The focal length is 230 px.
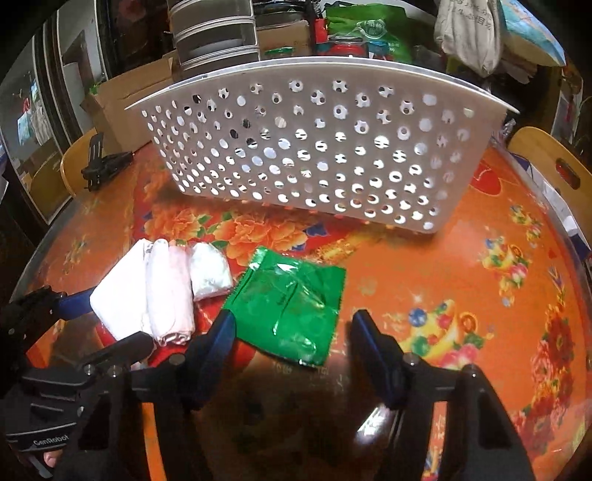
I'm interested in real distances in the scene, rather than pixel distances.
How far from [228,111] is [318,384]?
171 mm

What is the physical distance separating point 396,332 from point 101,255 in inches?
11.85

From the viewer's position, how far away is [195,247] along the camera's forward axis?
0.475 ft

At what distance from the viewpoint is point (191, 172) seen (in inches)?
7.23

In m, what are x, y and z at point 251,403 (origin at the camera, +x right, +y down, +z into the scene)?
(-0.023, 0.085, 0.107)

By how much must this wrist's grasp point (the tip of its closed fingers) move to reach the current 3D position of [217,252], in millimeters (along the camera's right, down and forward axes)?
(-51, -38, 14)

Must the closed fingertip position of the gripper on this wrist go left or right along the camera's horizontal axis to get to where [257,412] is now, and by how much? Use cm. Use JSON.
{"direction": "left", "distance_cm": 2.1}

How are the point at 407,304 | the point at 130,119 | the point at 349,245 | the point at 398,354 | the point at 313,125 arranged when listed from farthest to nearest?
the point at 130,119
the point at 349,245
the point at 407,304
the point at 313,125
the point at 398,354

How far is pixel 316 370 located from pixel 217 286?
0.08m

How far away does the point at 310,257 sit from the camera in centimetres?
16.8

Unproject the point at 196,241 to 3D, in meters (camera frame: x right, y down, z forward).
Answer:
(-0.087, -0.012, 0.193)

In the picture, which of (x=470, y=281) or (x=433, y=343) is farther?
(x=470, y=281)

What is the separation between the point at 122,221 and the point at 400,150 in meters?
0.31

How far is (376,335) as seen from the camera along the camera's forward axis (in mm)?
94

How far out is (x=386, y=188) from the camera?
13.6cm

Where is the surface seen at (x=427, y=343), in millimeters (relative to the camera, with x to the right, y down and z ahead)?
(85, 56, 116)

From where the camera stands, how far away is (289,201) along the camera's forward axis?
18.0 cm

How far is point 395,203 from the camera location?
0.14 meters

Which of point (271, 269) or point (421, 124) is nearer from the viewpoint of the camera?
point (421, 124)

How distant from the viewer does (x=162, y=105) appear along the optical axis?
0.12m

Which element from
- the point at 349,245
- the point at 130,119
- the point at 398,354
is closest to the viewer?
the point at 398,354

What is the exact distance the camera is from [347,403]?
103 mm

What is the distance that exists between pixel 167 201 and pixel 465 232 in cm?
32.4

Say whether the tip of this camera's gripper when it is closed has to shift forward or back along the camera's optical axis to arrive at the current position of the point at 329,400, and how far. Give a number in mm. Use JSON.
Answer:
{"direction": "back", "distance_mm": 24}

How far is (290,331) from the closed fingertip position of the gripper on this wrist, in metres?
0.01

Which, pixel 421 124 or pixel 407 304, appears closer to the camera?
pixel 421 124

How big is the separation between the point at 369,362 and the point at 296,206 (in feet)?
0.43
